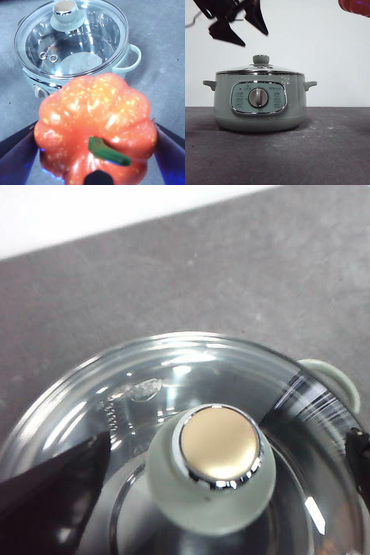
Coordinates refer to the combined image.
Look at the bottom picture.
Q1. Say the move that gets the fingers lined up with the knob at [212, 473]. Measure in meters. A rough figure will do.
A1. 0.01 m to the left, then 0.04 m down

Q2. After a 0.05 m push forward along its pointing axis, is the end effector still shy of the knob at [212, 473]? Yes or no?
A2. no

